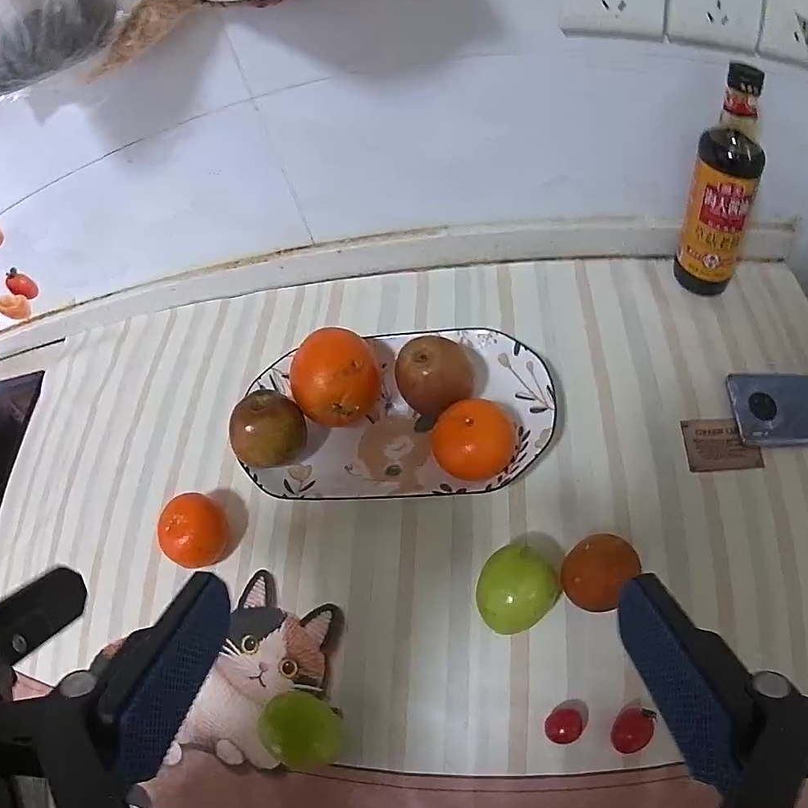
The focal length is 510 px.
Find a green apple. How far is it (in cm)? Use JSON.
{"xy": [517, 587], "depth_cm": 31.1}
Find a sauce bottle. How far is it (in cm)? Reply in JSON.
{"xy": [722, 200], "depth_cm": 35.0}
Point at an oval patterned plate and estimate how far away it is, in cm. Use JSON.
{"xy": [541, 405], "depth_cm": 40.1}
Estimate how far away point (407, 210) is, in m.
0.474
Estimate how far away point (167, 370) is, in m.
0.525
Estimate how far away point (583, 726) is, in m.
0.297
